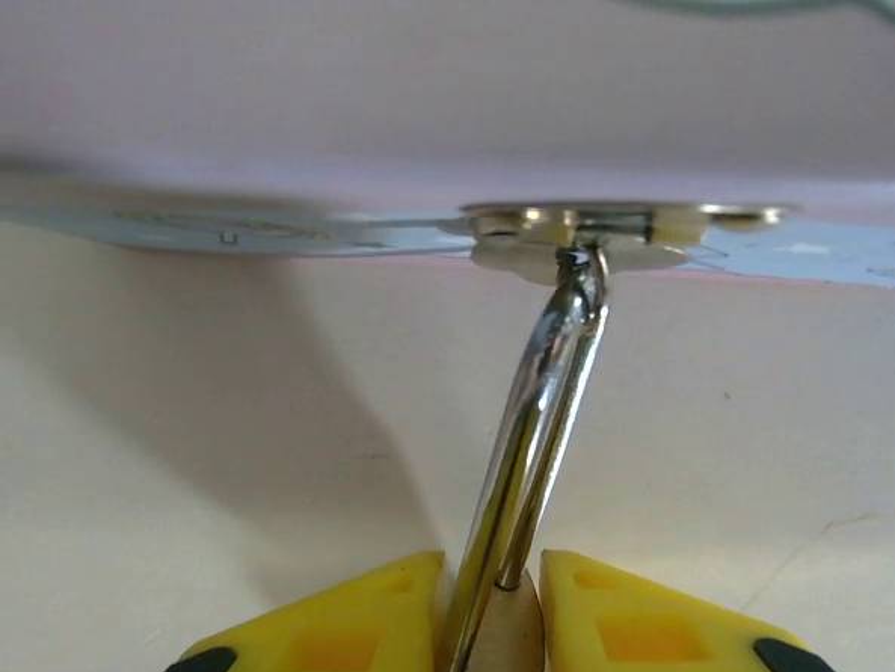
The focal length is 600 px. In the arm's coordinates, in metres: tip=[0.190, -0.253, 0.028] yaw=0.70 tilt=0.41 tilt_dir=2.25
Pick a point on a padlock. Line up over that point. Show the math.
Padlock: pixel (506, 666)
Spot straight below the gripper: (493, 582)
Offset right in the picture ≈ 0.001 m
Offset up in the picture ≈ -0.005 m
Picture right, in the arm's axes = (cos(yaw), sin(yaw)) = (cos(0.70), sin(0.70)) = (0.765, 0.644)
Picture up, in the arm's axes = (-sin(yaw), cos(yaw)) = (-0.644, 0.765)
Move = offset right × picture right + offset up × picture up = 0.001 × (0.765, 0.644) + (-0.005) × (-0.644, 0.765) = (0.004, -0.003) m
New position = tip + move = (0.190, -0.253) + (0.004, -0.003) = (0.194, -0.256) m
Length of the move = √(0.004² + (-0.003)²) = 0.005 m
Lined up before moving (within 0.02 m)? 0.005 < 0.02, so yes
